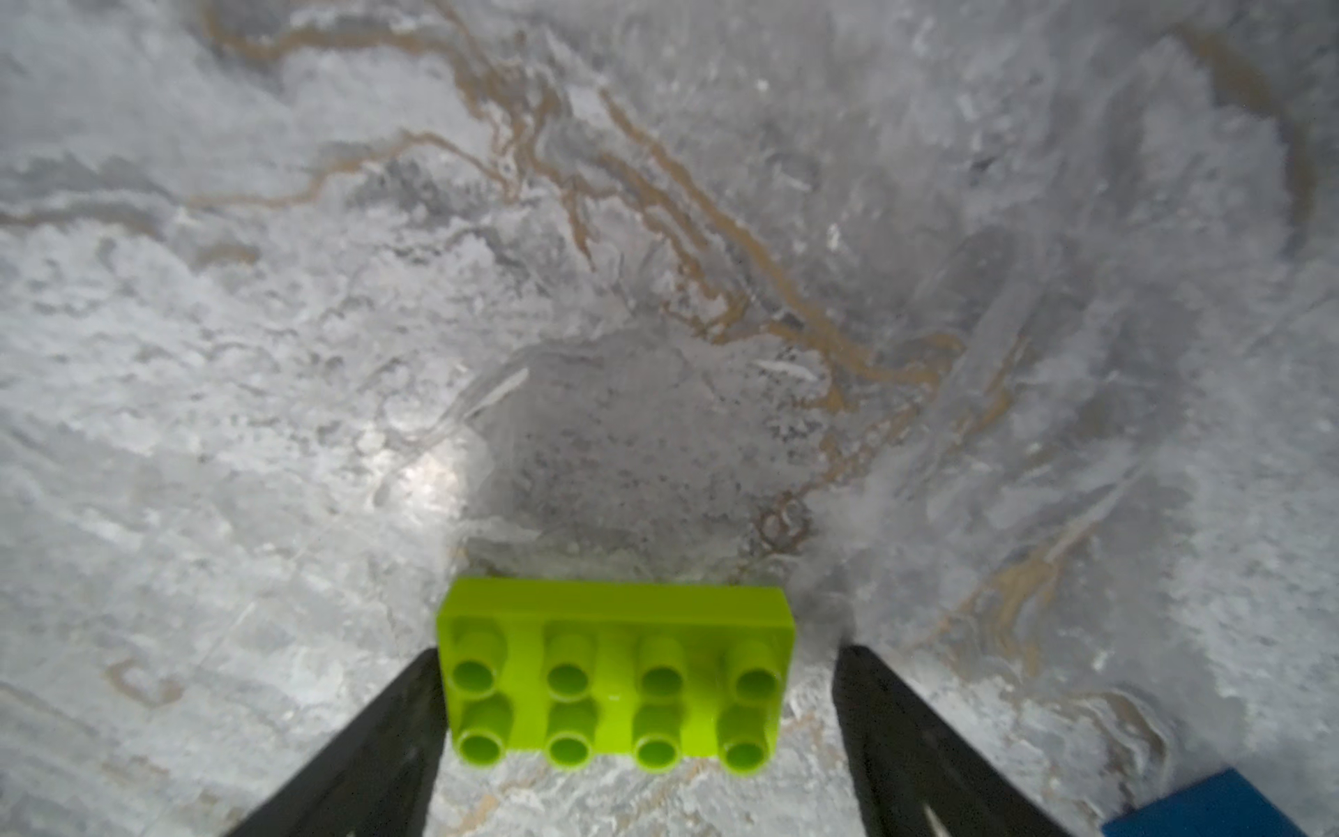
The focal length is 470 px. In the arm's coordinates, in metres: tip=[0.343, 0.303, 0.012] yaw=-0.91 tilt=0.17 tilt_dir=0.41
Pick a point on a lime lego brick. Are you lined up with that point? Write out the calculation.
Lime lego brick: pixel (616, 674)
Spot straight below the gripper: (652, 677)
Error right in the image ≈ -0.007 m
Error up in the image ≈ 0.009 m
Image right, in the arm's axes = (cos(yaw), sin(yaw)) = (cos(-0.91), sin(-0.91)) = (0.614, -0.790)
Image up, in the arm's axes = (-sin(yaw), cos(yaw)) = (0.790, 0.614)
Move = error right * image right + error up * image up = -0.007 * (0.614, -0.790) + 0.009 * (0.790, 0.614) = (0.003, 0.011) m
Target = tip + move = (0.343, 0.303) + (0.003, 0.011) = (0.346, 0.314) m
Length of the move = sqrt(0.003^2 + 0.011^2) = 0.011 m
Lined up (within 0.02 m)? 0.011 < 0.02, so yes
